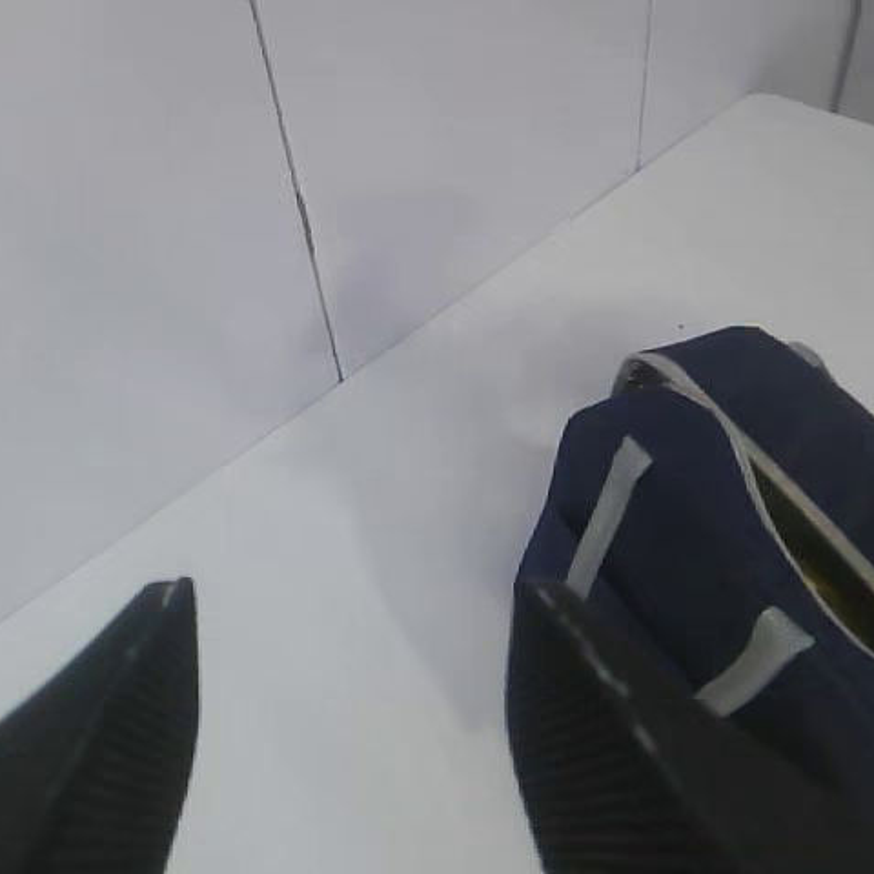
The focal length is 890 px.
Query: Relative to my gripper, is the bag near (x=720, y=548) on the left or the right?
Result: My answer: right.
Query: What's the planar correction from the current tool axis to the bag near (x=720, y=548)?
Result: Move the gripper 6.4 inches right and 4.8 inches down.
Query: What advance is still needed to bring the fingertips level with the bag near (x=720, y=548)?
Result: 9.7 inches or so.
